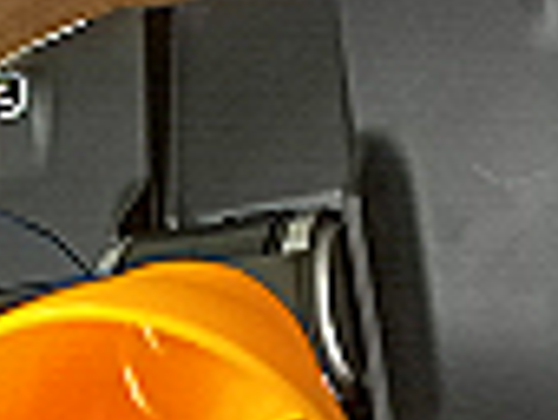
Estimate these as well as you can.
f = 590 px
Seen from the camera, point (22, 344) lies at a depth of 12.8 centimetres.
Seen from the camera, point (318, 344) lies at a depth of 34.8 centimetres.
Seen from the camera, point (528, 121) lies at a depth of 40.6 centimetres.
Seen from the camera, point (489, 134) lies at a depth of 41.3 centimetres.
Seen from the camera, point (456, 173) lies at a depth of 41.6 centimetres.
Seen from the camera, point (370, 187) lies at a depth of 43.1 centimetres.
